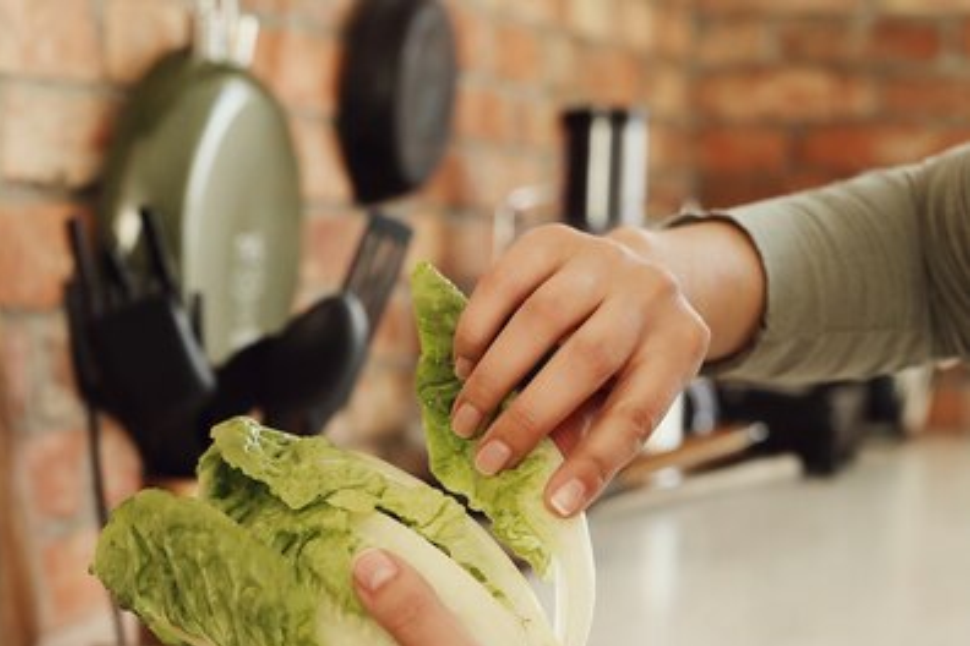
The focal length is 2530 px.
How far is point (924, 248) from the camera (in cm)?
160.4
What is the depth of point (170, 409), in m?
1.71
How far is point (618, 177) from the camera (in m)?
2.55
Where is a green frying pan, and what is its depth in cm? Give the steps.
Position in the image: (211, 192)
Endpoints: (170, 55), (255, 338)
Span in pixels = √((255 − 170)² + (338 − 55)²) = 295 px
Actual span ≈ 22.0 cm
Distance from the camera = focal length × actual span / span in pixels = 2530 × 22.0 / 295 = 188.7 cm
